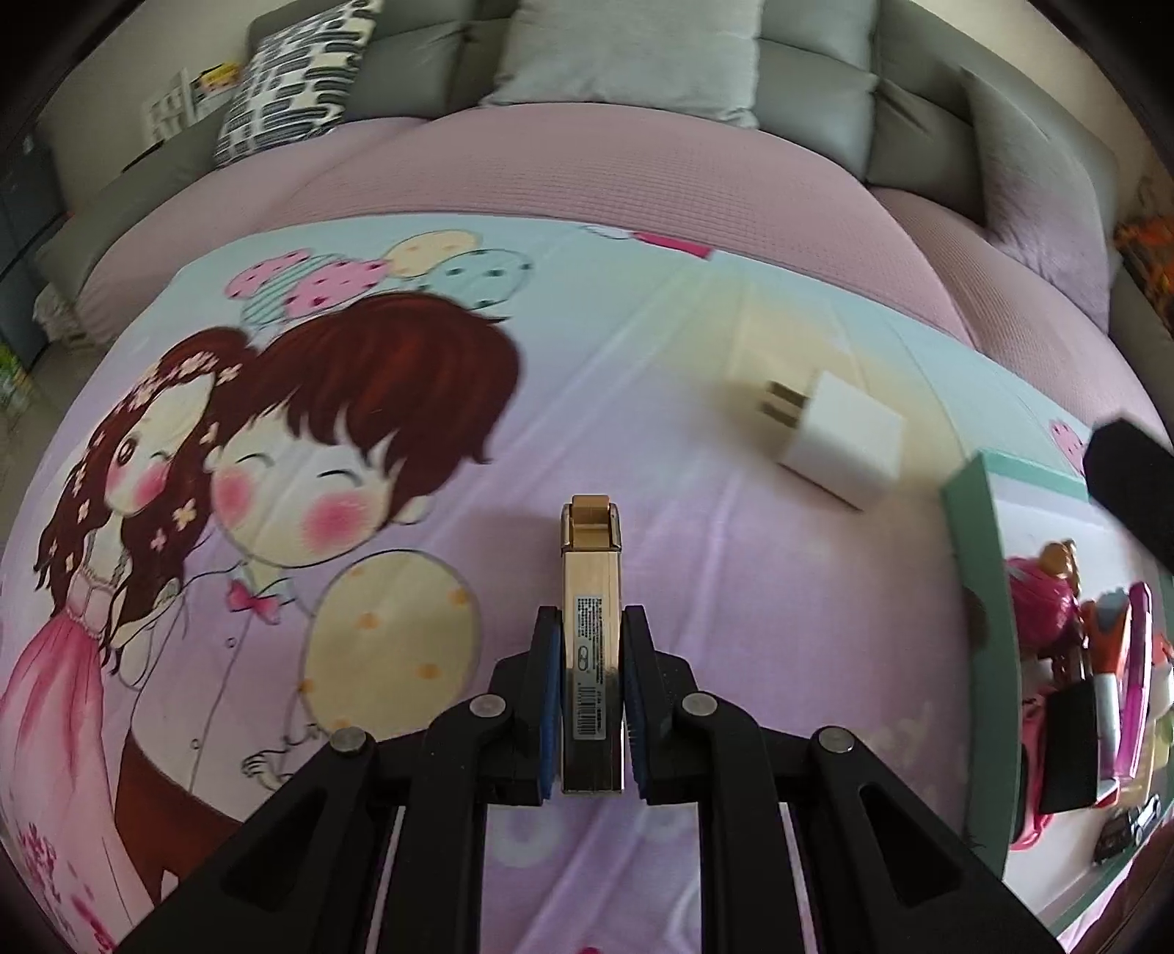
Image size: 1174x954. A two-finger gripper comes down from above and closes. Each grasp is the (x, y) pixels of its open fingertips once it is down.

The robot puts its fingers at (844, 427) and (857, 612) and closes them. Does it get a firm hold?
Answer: No

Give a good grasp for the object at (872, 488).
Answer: [[759, 430], [905, 473]]

